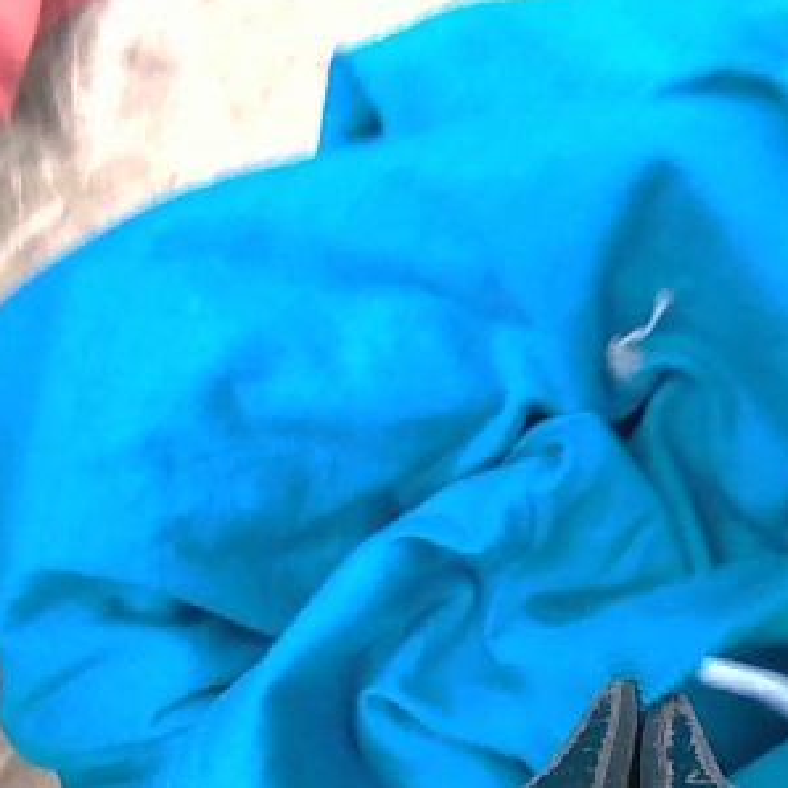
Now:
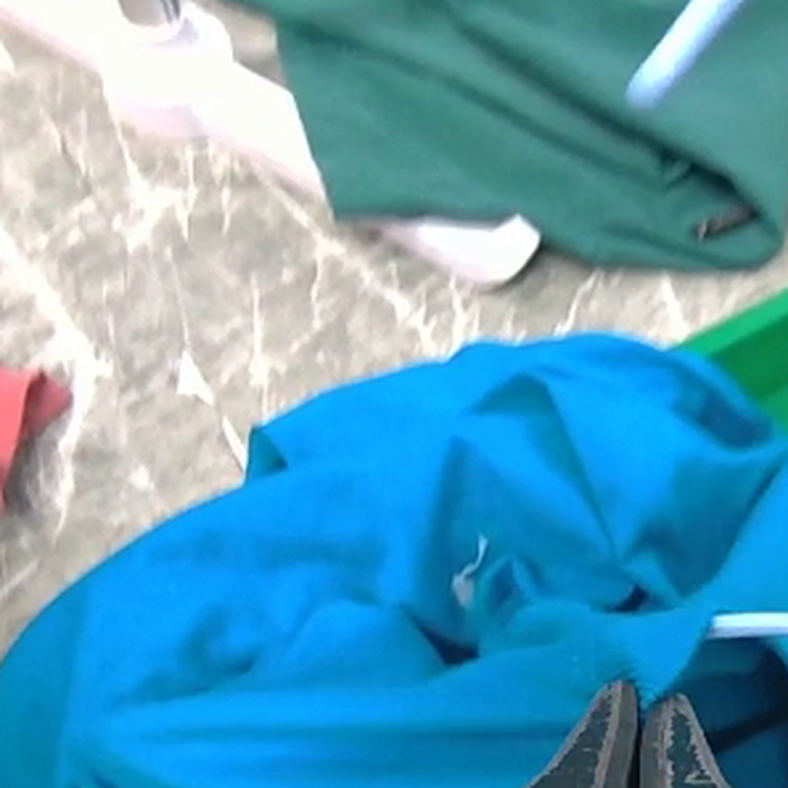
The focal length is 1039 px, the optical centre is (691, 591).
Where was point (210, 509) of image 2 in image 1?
[257, 183]
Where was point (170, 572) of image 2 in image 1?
[191, 274]
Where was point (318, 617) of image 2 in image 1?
[405, 376]
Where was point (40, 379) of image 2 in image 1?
out of view
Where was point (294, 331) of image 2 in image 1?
out of view
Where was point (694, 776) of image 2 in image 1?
on the gripper
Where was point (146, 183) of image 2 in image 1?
out of view
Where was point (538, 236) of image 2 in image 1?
out of view
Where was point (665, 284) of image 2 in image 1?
out of view
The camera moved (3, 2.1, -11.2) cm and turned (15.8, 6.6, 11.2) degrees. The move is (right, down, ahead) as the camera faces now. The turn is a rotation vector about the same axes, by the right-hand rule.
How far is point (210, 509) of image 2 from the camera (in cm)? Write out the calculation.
In image 1: (257, 183)
Lens distortion: small
Corrected for the turn = (257, 183) rotated by (-15.8, -6.6, -11.2) degrees = (94, 574)
Parallax in x = 94 − 210 = -116 px
Pixels from centre = 94 − 691 = -597 px
Depth = (focal length × move right − pixels from centre × move ahead) / parallax = (1039 × 3 − (-597) × (-11.2)) / (-116) = (3117 − 6686.4) / (-116) = -3569.4 / (-116) = 30.8 cm
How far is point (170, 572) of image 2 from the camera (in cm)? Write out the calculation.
In image 1: (191, 274)
Lens distortion: small
Corrected for the turn = (191, 274) rotated by (-15.8, -6.6, -11.2) degrees = (27, 674)
Parallax in x = 27 − 170 = -143 px
Pixels from centre = 27 − 691 = -664 px
Depth = (focal length × move right − pixels from centre × move ahead) / parallax = (1039 × 3 − (-664) × (-11.2)) / (-143) = (3117 − 7436.8) / (-143) = -4319.8 / (-143) = 30.2 cm
